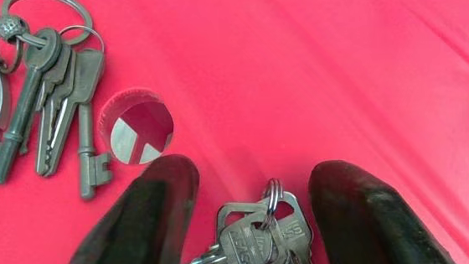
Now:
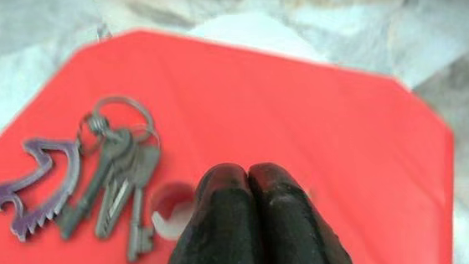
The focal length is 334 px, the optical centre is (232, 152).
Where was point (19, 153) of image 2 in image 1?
out of view
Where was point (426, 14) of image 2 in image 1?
out of view
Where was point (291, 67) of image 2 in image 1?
out of view
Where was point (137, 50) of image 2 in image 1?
out of view
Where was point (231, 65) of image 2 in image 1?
out of view
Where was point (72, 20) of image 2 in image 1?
out of view
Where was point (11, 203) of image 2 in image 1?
out of view
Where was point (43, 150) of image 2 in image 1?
out of view
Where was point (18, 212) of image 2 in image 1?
out of view
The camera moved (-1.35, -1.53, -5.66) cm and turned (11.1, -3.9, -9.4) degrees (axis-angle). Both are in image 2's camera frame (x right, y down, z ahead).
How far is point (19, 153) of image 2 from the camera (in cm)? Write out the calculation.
Same point in image 1: out of view, so can't triangulate
Depth ≈ 20.4 cm
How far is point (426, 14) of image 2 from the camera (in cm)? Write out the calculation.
Same point in image 1: out of view, so can't triangulate
Depth ≈ 91.8 cm
